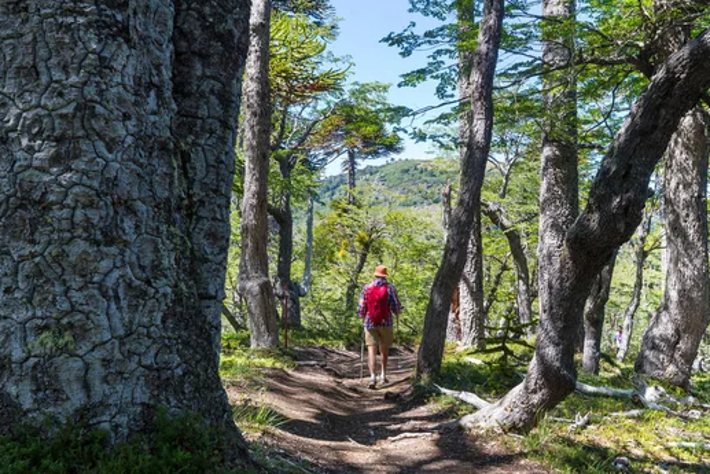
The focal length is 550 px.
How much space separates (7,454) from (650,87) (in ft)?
15.3

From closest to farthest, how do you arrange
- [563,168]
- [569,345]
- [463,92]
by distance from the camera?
[569,345] < [563,168] < [463,92]

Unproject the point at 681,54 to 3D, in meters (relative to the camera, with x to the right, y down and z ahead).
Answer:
(2.46, -1.37, 4.10)

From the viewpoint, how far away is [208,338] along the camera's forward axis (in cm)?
278

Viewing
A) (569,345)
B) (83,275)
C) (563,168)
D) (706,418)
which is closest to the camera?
(83,275)

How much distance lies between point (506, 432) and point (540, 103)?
591cm

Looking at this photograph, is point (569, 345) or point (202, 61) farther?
point (569, 345)

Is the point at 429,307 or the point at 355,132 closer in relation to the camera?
the point at 429,307

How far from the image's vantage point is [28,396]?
7.38 feet

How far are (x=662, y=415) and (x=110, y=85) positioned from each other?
23.5 feet

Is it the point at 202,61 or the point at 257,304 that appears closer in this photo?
the point at 202,61

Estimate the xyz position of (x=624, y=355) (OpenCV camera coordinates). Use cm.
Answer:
(981, 430, 1967)

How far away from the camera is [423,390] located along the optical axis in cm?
817

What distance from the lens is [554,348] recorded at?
525 centimetres

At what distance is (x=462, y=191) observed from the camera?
827cm

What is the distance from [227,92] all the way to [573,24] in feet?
19.9

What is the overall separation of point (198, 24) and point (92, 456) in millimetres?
2119

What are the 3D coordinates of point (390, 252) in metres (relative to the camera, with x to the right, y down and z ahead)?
(1.59, 0.67, 24.39)

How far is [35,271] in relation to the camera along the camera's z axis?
2284 mm

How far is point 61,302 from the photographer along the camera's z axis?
2.28 meters

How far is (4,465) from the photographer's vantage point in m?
2.03

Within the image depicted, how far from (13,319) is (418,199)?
23318 mm

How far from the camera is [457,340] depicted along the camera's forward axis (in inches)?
570
